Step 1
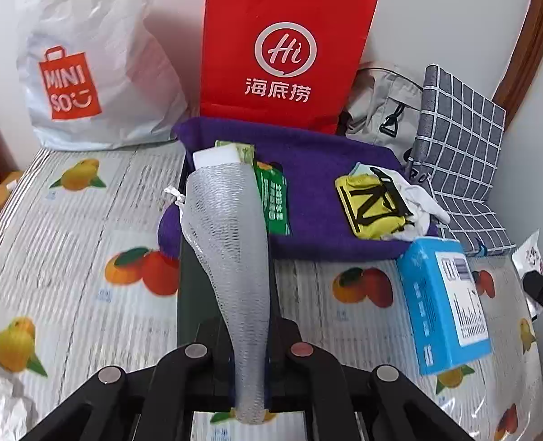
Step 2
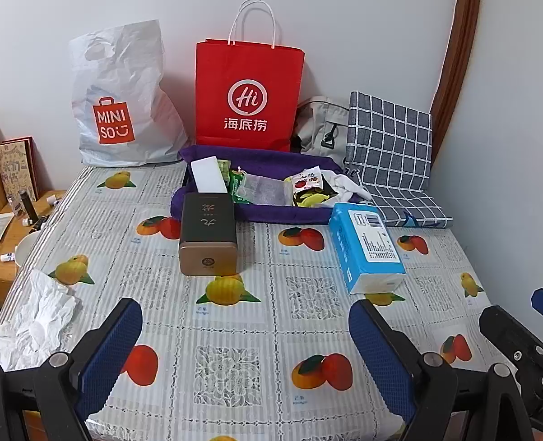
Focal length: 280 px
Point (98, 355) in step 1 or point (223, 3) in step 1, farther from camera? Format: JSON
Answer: {"value": "point (223, 3) in step 1"}
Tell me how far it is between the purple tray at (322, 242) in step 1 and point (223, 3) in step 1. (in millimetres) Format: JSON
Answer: {"value_mm": 318}
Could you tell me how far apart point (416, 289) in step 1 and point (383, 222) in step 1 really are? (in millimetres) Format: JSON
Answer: {"value_mm": 91}
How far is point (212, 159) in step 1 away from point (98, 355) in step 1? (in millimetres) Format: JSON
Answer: {"value_mm": 230}
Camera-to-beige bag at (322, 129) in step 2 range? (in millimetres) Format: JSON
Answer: {"value_mm": 647}
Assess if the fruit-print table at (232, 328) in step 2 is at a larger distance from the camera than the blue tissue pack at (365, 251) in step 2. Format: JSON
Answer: {"value": false}
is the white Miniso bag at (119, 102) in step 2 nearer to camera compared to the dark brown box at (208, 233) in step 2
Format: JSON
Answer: {"value": false}
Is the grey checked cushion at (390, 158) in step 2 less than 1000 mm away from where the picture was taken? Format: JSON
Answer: {"value": true}
